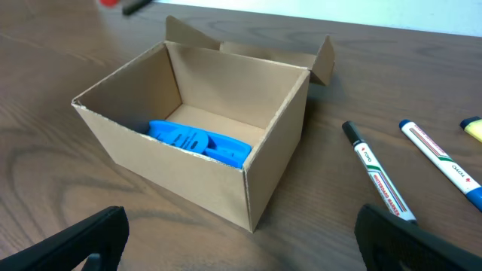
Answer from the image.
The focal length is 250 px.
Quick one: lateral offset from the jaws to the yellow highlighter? For the yellow highlighter: 26.9 centimeters to the right.
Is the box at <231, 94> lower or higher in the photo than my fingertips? In the photo, the box at <231, 94> appears higher than the fingertips.
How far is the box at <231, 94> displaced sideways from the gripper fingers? 1.1 centimeters to the left or so.
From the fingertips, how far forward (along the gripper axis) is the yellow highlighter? 19.1 centimeters in the pointing direction.
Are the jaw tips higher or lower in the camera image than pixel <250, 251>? In the camera image, the jaw tips appear higher than pixel <250, 251>.
